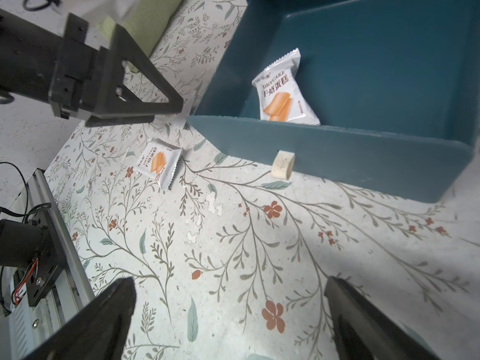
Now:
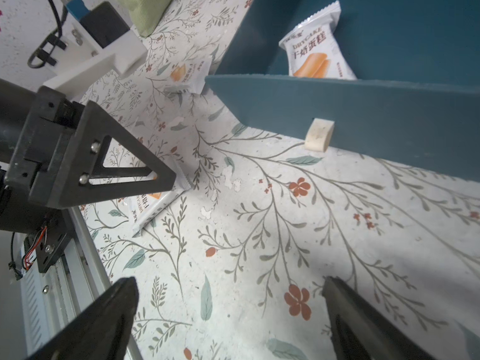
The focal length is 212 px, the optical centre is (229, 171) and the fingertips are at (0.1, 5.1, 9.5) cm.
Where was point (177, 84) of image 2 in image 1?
[164, 117]
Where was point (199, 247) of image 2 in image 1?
[185, 271]
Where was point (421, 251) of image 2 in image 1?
[373, 262]
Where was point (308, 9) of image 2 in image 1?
[276, 52]
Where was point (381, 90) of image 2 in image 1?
[333, 134]
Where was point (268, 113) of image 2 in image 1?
[243, 145]
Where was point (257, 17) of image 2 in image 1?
[233, 59]
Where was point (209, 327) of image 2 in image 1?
[196, 348]
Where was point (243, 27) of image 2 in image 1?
[220, 67]
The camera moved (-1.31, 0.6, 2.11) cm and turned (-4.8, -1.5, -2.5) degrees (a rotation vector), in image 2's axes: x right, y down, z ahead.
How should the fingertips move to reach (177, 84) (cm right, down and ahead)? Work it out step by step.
In image 1: (164, 117)
Lens distortion: small, but non-square pixels can throw off triangulation
Depth by eye ≈ 29.5 cm
Right of the camera ≈ -7.2 cm
Down from the camera ≈ -11.2 cm
Offset = (right, down, depth) - fingertips = (-7.2, -11.2, 29.5) - (0.1, 5.1, 9.5) = (-7.3, -16.3, 20.0) cm
Between the fingers? no
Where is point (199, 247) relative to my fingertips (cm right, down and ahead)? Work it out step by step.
In image 1: (185, 271)
Lens distortion: small, but non-square pixels can throw off triangulation
Depth by eye ≈ 19.6 cm
Right of the camera ≈ -2.8 cm
Down from the camera ≈ 6.6 cm
Offset = (right, down, depth) - fingertips = (-2.8, 6.6, 19.6) - (0.1, 5.1, 9.5) = (-2.9, 1.5, 10.1) cm
Between the fingers? no
